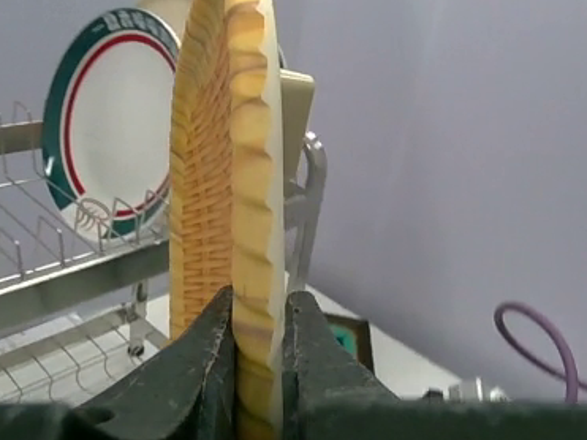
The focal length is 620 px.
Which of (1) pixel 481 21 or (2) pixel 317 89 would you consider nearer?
(1) pixel 481 21

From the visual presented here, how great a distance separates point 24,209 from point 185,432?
79.4 cm

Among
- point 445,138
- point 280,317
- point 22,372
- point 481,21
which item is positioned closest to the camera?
point 280,317

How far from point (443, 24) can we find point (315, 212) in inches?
17.49

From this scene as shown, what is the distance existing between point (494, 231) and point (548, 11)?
0.308m

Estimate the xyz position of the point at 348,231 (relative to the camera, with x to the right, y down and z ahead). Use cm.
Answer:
(9.7, 2.1, 108.9)

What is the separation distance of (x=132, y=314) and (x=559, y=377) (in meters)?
0.601

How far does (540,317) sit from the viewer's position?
0.865 m

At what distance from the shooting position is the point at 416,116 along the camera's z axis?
0.952m

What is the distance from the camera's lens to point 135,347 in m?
0.875

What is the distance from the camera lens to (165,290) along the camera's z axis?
1.030 meters

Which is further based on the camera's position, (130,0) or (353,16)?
(353,16)

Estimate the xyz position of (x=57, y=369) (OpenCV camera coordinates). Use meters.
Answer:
(-0.314, 0.199, 0.820)

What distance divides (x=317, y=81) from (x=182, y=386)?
1009 millimetres

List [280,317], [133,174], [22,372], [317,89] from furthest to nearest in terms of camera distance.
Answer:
[317,89] → [22,372] → [133,174] → [280,317]

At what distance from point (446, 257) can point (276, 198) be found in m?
0.898

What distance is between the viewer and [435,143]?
3.093 ft

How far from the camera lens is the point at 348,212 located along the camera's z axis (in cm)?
107.9

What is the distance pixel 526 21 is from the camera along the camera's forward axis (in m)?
0.816

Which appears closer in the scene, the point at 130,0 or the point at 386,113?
the point at 130,0

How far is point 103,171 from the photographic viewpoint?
0.562 metres

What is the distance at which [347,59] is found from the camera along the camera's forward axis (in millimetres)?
1010

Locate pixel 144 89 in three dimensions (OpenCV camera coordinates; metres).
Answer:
(-0.129, -0.113, 0.539)
